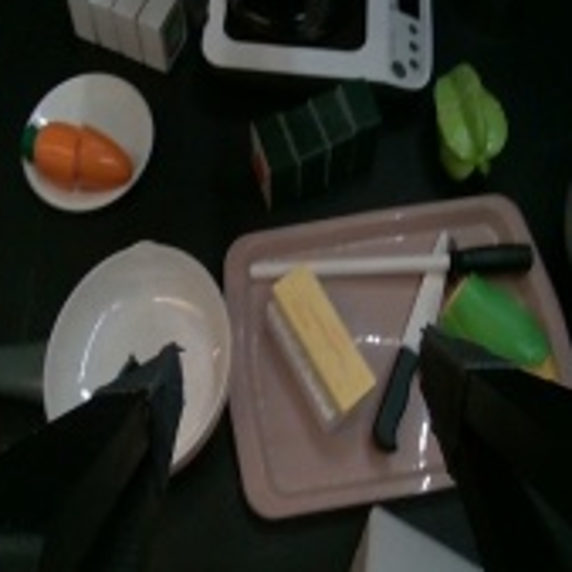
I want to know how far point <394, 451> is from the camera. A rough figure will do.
About 330 mm.
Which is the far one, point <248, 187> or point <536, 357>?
I think point <248, 187>.
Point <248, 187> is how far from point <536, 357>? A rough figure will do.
About 221 mm apart.
